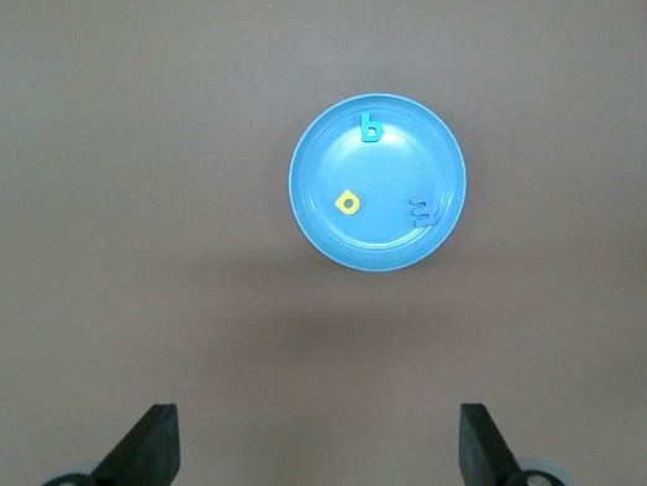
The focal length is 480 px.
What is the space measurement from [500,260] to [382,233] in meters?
0.147

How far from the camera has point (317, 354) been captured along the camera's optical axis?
23.36 inches

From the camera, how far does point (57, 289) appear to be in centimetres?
59.6

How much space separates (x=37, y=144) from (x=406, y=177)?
1.395 ft

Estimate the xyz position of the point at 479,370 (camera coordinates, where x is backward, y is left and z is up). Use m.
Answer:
(-0.587, -0.195, -0.158)

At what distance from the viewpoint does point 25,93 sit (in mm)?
552

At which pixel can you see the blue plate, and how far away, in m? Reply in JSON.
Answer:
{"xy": [378, 247], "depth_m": 0.554}

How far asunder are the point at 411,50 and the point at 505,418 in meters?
0.463

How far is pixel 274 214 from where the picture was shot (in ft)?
1.850

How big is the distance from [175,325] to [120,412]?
140 mm

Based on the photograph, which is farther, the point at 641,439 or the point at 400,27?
the point at 641,439

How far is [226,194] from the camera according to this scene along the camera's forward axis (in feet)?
1.845

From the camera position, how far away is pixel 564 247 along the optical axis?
553mm

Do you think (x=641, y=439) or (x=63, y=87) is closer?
(x=63, y=87)

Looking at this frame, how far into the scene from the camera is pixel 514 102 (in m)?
0.524

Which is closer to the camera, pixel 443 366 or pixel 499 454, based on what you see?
pixel 499 454

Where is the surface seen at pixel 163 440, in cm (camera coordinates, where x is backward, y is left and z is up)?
(-14.3, 4.6, -5.8)

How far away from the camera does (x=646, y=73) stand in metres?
0.510
